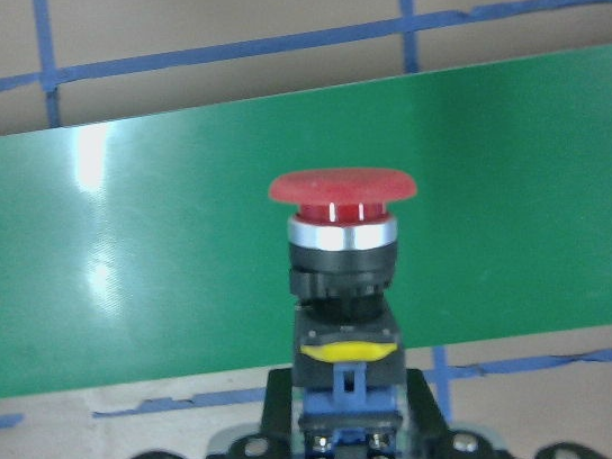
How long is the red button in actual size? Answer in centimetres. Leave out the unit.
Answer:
4.0
